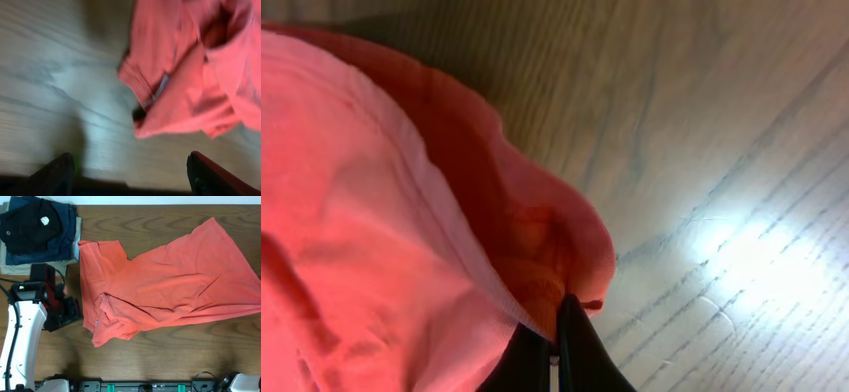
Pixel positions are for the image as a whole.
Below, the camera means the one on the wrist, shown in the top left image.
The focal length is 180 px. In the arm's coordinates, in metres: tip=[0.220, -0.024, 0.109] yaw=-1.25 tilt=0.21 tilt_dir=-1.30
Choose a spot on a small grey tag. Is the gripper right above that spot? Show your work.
Small grey tag: pixel (161, 87)
Where the gripper would land: (108, 80)
Error right in the image ~ 0.061 m
Error up in the image ~ -0.011 m
Image right, in the arm's axes = (cos(yaw), sin(yaw)) = (cos(-1.25), sin(-1.25)) = (0.315, -0.949)
Image up, in the arm's axes = (-sin(yaw), cos(yaw)) = (0.949, 0.315)
Move = error right * image right + error up * image up = 0.061 * (0.315, -0.949) + (-0.011) * (0.949, 0.315) = (0.009, -0.061) m
Goal = tip + move = (0.220, -0.024) + (0.009, -0.061) = (0.229, -0.085) m
Length of the move = sqrt(0.009**2 + (-0.061)**2) = 0.062 m
Lined up (within 0.02 m)? 0.062 >= 0.02, so no
